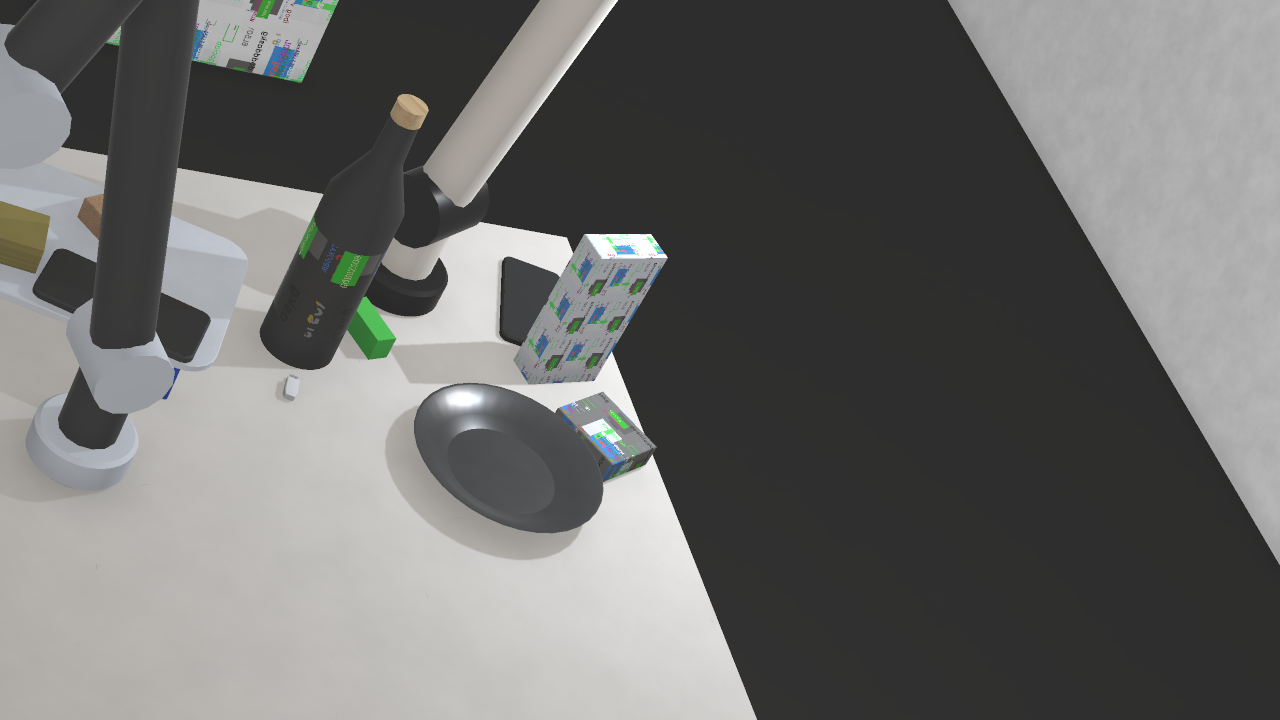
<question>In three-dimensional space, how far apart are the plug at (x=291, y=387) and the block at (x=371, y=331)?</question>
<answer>My estimate is 0.12 m.</answer>
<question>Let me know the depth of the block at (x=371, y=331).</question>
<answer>I'd estimate 2.28 m.</answer>
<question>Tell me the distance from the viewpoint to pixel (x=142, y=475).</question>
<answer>About 2.03 m from the camera.</answer>
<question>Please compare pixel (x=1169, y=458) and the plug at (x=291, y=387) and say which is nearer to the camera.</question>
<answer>I'd say the plug at (x=291, y=387).</answer>
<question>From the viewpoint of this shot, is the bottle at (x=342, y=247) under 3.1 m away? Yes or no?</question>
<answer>Yes</answer>
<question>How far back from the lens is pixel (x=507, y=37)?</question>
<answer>Somewhere near 4.69 m.</answer>
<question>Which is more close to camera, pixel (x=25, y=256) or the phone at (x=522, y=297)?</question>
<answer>Pixel (x=25, y=256), it seems.</answer>
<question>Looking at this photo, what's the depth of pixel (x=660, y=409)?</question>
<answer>Approximately 3.98 m.</answer>
